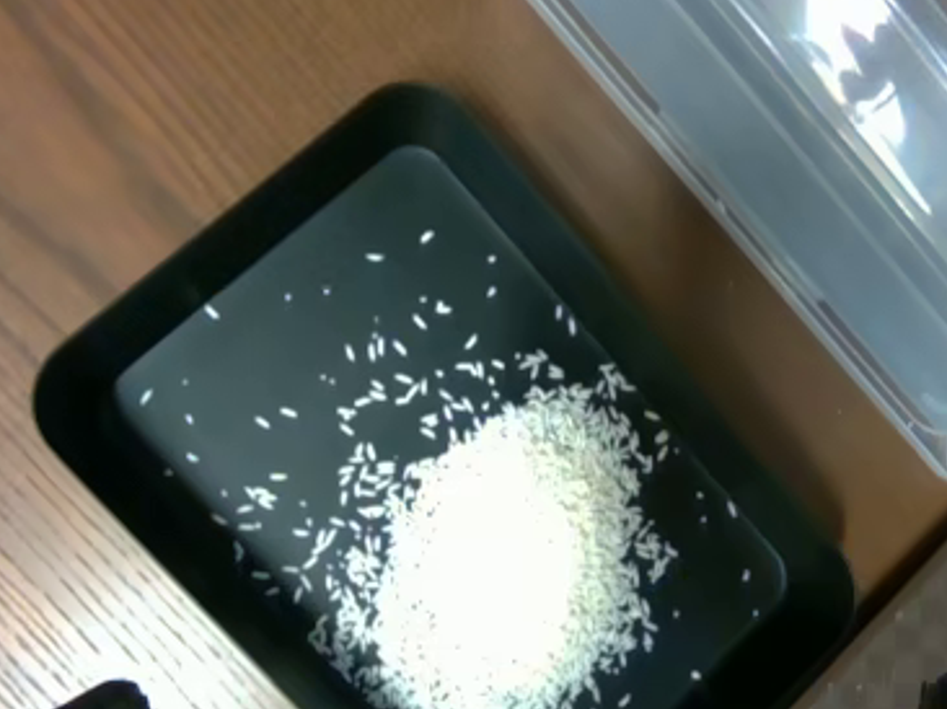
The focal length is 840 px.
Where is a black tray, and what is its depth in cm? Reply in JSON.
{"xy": [216, 348], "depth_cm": 32.6}
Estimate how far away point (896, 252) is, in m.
0.289
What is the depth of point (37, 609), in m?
0.317
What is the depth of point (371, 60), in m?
0.340
